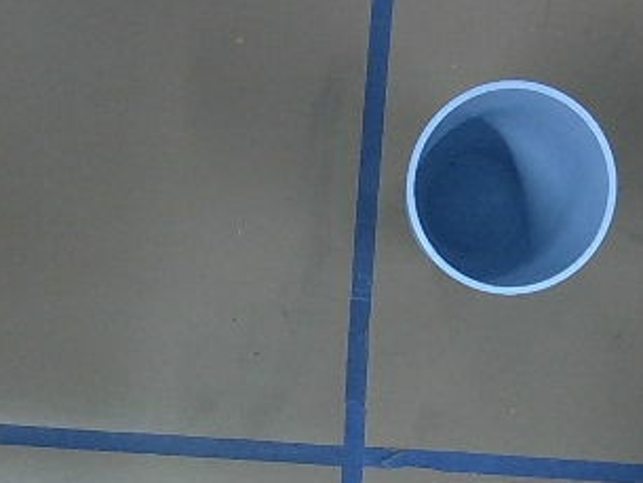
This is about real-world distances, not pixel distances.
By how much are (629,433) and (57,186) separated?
11.77 inches

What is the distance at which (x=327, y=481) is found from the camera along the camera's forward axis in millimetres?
467

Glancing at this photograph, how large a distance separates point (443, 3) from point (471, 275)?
13.3 cm

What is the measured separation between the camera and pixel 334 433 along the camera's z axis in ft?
1.534

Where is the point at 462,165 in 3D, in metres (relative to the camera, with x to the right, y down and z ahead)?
(0.067, -0.036, 0.468)

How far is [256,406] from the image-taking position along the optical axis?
1.536 ft

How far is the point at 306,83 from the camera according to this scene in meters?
0.472

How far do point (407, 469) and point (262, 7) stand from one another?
0.756 feet

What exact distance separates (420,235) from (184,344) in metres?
0.154

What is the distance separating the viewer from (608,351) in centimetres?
46.8

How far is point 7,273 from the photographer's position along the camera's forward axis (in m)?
0.470

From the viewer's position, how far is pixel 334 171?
1.546ft

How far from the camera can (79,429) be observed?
0.468 metres

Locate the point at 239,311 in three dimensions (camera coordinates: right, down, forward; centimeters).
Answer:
(-3.9, 3.3, 47.0)

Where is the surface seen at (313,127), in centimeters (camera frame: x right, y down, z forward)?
(-0.4, -5.3, 47.2)

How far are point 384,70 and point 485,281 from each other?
12.8cm

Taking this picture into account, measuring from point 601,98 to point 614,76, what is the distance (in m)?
0.011

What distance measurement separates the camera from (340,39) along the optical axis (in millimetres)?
472
